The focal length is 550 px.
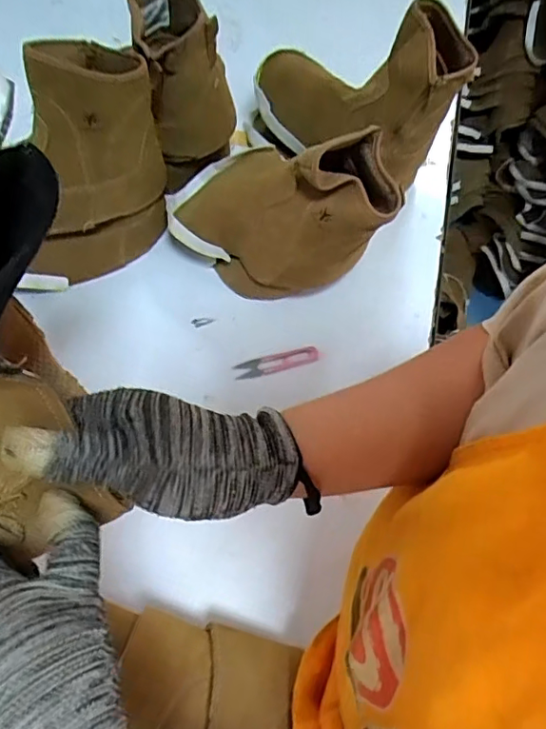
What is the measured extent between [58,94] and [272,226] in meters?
0.264

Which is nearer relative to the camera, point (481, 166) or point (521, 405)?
point (521, 405)

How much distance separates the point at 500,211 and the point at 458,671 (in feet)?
4.830

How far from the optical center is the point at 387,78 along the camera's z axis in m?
0.648

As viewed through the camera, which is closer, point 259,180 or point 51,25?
point 259,180

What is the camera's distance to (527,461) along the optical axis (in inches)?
9.17

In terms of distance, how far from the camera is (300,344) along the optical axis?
2.212 ft

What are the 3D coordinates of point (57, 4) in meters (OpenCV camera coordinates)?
(-0.396, -0.662, 1.016)

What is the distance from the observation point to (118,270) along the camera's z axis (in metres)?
0.724

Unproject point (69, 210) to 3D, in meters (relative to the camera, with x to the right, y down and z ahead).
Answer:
(-0.244, -0.185, 0.665)

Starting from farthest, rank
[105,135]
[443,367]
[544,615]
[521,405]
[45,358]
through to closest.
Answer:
[105,135] > [45,358] > [443,367] > [521,405] > [544,615]

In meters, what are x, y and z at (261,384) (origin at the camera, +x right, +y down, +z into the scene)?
(-0.014, 0.025, 0.666)

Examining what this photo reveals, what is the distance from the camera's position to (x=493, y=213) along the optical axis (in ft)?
4.880

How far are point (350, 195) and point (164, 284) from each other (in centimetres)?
28.8

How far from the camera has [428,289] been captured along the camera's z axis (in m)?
0.716

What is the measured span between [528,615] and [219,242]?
0.563 m

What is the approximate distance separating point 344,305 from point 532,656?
0.541 metres

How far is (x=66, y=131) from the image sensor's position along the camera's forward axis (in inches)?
24.25

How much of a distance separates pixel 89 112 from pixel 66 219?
132 millimetres

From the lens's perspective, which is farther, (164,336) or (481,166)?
(481,166)

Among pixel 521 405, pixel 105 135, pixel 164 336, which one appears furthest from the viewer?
pixel 164 336

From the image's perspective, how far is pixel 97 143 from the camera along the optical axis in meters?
0.624

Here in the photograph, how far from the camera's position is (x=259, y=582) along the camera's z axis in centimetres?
55.0
